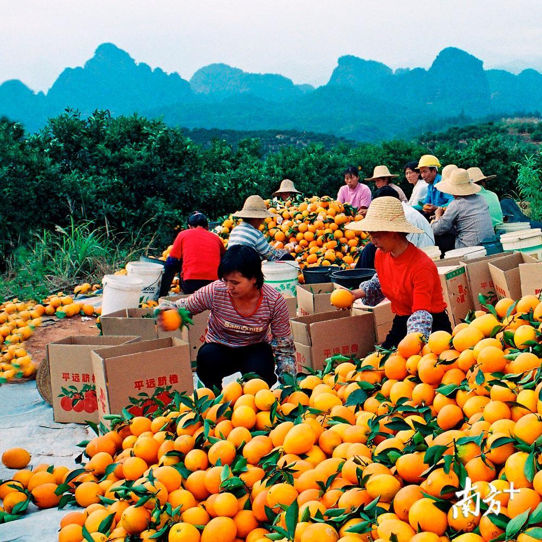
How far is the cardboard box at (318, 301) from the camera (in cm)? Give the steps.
Endpoints: (296, 288), (334, 288)
Real span ≈ 31.5 cm
Span in pixels = 334 - 296 = 38 px
Focal length ≈ 570 px
Distance from the camera = focal length * real span / span in pixels = 570 * 31.5 / 38 = 472.5 cm
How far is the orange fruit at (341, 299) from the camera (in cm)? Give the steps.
Endpoints: (329, 299), (355, 299)
Real span ≈ 16.4 cm
Span in pixels = 355 - 329 = 26 px
Distance from the camera = focal length * real span / span in pixels = 570 * 16.4 / 26 = 359.5 cm
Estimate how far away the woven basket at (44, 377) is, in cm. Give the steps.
Endpoints: (45, 355), (50, 406)
Real span ≈ 37.3 cm
Span in pixels = sqrt((50 - 45)^2 + (406 - 355)^2) = 51 px
Distance from the camera = focal length * real span / span in pixels = 570 * 37.3 / 51 = 416.9 cm
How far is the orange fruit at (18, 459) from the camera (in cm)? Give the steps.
Endpoints: (1, 458), (31, 458)
Real span ≈ 16.1 cm
Span in pixels = 31 - 1 = 30 px
Distance from the camera = focal length * real span / span in pixels = 570 * 16.1 / 30 = 305.9 cm
